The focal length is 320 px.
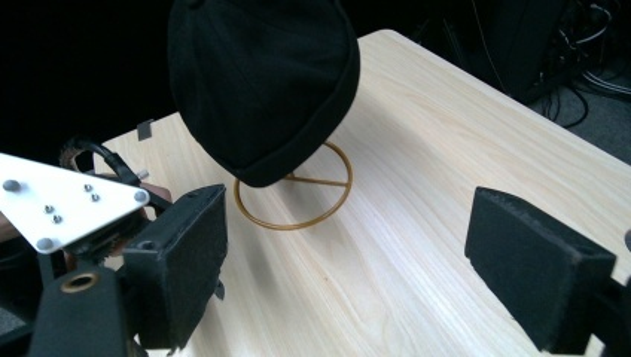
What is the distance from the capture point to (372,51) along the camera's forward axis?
2.015 feet

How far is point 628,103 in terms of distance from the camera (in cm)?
138.0

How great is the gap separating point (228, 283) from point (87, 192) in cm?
19.6

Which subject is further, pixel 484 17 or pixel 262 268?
pixel 484 17

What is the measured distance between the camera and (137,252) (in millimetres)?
63

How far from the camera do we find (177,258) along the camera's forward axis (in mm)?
68

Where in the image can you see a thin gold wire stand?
(293,195)

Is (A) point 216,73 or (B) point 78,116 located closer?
(A) point 216,73

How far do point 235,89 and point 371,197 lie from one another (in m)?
0.230

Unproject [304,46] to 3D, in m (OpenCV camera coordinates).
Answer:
(-0.008, -0.102, 0.247)

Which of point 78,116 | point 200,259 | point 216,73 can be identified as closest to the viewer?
point 200,259

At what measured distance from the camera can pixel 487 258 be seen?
0.090m

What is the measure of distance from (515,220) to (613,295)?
0.87 inches

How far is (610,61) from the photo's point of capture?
149.6 centimetres

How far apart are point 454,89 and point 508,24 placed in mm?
1052

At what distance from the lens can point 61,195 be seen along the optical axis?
189mm

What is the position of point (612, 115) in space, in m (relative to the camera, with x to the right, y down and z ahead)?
(1.253, -0.270, 1.348)

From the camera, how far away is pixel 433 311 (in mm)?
306
